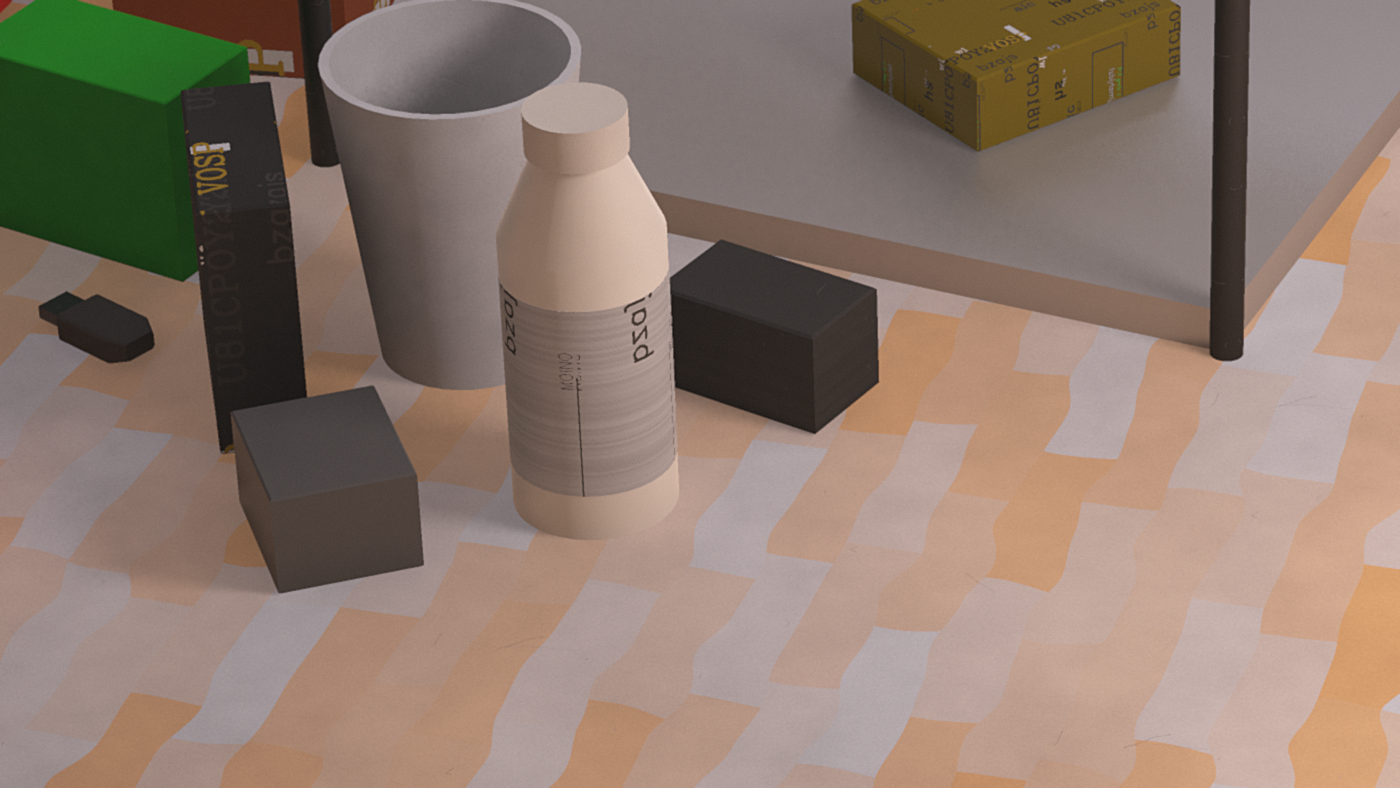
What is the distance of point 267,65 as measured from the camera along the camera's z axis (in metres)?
1.786

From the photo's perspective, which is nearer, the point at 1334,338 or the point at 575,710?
the point at 575,710

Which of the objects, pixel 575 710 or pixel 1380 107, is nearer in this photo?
pixel 575 710

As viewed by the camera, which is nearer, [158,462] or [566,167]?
[566,167]

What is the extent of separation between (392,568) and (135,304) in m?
0.180

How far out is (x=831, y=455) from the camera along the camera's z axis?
1.572 metres

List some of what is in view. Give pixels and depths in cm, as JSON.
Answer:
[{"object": "cup", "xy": [438, 167], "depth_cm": 156.0}, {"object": "box", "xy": [1012, 58], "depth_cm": 169.3}]

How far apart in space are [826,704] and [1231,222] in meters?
0.220

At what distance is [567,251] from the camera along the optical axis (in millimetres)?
1491

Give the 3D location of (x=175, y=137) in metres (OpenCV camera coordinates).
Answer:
(-0.163, -0.080, 1.649)

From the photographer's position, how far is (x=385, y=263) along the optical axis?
1.592 m

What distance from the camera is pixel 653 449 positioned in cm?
153.1

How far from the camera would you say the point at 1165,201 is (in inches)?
65.55

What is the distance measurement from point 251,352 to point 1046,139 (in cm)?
28.6

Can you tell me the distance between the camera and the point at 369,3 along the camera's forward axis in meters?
1.799

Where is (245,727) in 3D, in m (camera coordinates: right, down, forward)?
(-0.125, 0.092, 1.464)

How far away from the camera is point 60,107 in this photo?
5.465 feet
